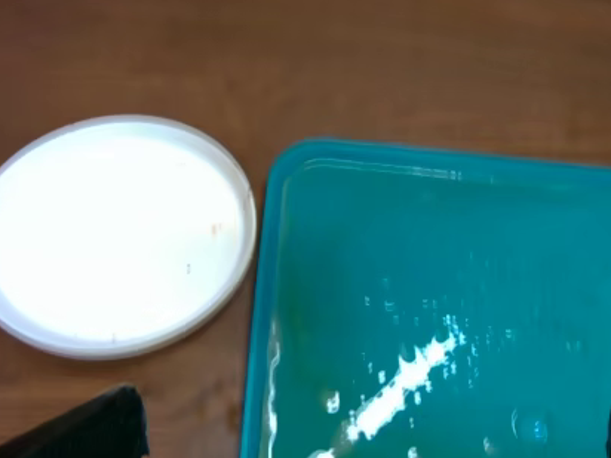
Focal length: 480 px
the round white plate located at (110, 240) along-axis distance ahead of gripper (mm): 247
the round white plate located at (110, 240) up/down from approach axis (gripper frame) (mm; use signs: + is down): 83
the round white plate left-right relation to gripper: left
